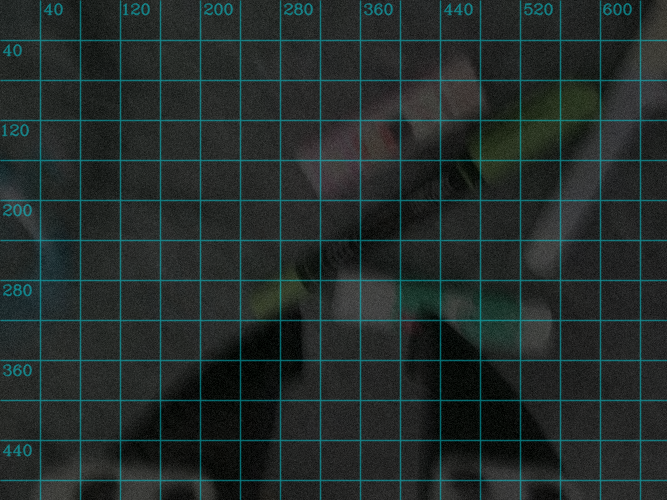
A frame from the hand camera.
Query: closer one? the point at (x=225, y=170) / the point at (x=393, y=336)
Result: The point at (x=225, y=170).
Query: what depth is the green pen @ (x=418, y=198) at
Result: ~6 inches.
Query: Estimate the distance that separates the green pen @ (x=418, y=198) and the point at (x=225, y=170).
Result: ~3 inches.
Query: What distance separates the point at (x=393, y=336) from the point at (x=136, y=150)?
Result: ~5 inches.
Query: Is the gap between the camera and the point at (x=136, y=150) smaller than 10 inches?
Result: Yes.
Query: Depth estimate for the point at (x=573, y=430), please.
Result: ~9 inches.
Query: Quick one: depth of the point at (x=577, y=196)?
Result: ~6 inches.
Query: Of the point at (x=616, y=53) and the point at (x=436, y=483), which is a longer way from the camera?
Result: The point at (x=616, y=53).
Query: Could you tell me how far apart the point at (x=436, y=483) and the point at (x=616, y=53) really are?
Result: ~6 inches.
